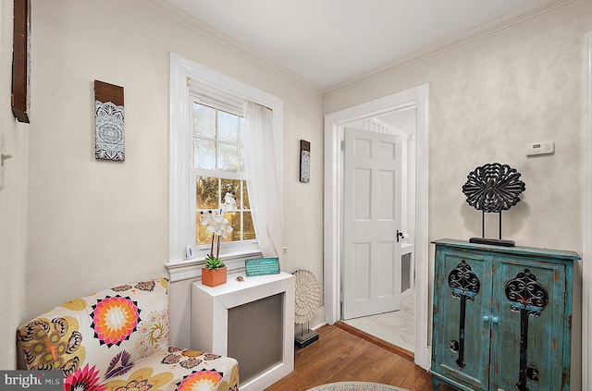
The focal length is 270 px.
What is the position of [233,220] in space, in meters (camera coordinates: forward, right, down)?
(2.37, -0.56, 0.22)

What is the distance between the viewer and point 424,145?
2.29 m

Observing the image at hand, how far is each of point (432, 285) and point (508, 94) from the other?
5.09 ft

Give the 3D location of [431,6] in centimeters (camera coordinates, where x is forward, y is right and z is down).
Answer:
(178, 91, -127)

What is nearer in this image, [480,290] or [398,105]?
[480,290]

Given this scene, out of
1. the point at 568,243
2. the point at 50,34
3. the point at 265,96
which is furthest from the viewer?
the point at 265,96

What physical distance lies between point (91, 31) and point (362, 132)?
2566 mm

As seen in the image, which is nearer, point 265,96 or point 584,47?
point 584,47

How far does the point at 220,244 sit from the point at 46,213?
1108mm

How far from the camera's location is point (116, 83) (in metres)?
1.62

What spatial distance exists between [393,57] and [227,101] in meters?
1.55

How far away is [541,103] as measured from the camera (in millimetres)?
1776

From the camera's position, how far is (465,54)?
210cm

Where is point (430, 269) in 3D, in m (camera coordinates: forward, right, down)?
(2.24, 1.13, 0.62)

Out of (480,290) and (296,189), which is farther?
(296,189)

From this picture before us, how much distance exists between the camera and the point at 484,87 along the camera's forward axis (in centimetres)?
201

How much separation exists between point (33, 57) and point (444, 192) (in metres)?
2.77

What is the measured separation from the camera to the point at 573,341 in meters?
1.65

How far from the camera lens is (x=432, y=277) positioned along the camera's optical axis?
87.6 inches

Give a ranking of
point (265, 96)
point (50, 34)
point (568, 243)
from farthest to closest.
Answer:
point (265, 96)
point (568, 243)
point (50, 34)

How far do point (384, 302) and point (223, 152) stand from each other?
8.57 ft

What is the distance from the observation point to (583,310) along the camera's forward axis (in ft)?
5.25

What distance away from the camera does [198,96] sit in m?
2.09
